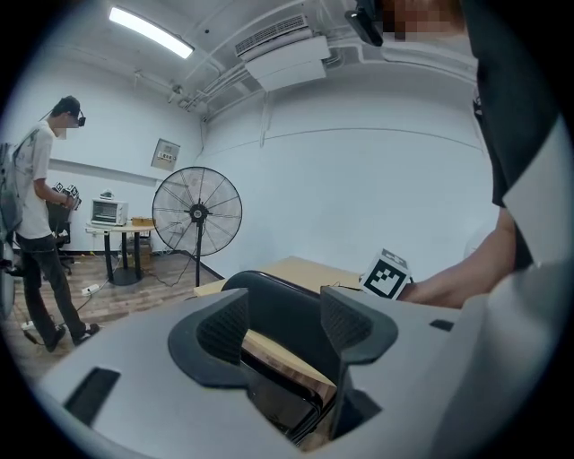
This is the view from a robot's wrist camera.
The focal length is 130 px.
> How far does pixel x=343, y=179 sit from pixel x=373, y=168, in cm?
31.6
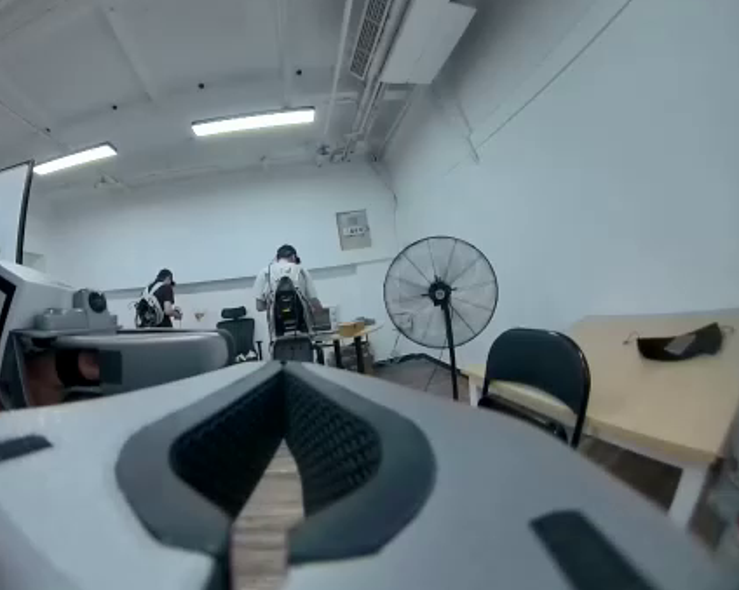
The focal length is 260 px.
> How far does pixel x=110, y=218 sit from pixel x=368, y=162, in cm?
438.3
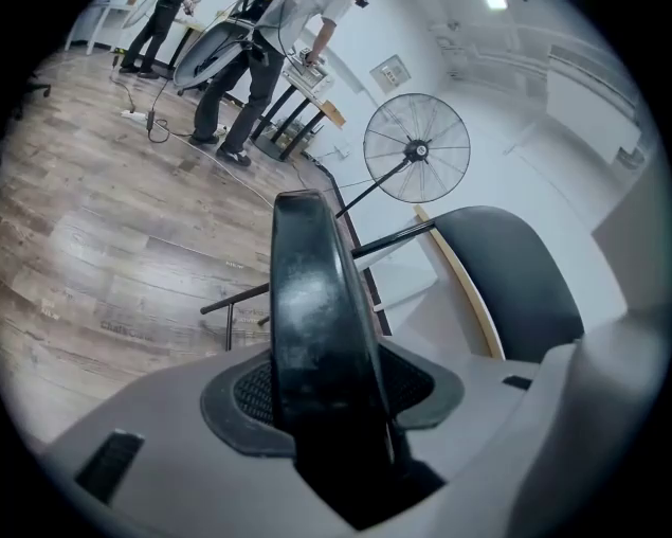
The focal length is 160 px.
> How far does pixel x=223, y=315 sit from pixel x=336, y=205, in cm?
216.9
